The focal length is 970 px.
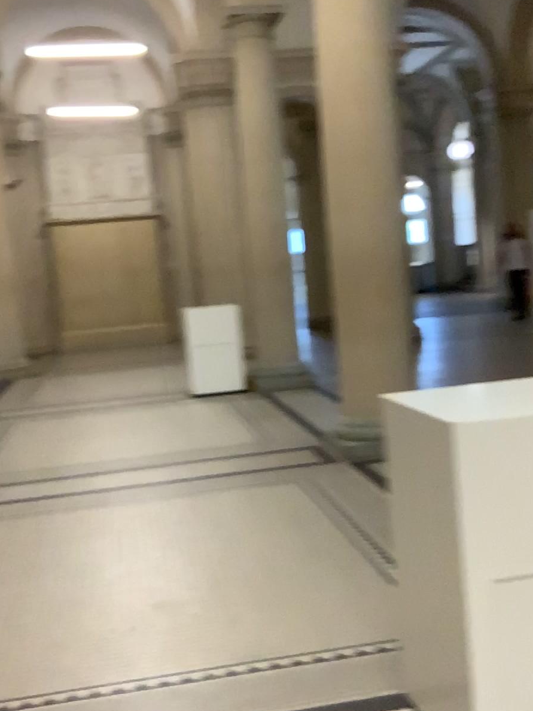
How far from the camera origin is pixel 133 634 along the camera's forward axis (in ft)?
12.6

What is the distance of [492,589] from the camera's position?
8.12 feet

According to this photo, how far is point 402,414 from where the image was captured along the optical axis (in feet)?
8.94

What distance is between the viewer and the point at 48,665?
3.62m

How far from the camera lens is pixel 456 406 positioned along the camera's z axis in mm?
2600

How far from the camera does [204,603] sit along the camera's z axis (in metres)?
4.12

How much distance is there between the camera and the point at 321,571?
440 cm

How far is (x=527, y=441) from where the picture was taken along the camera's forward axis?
244cm
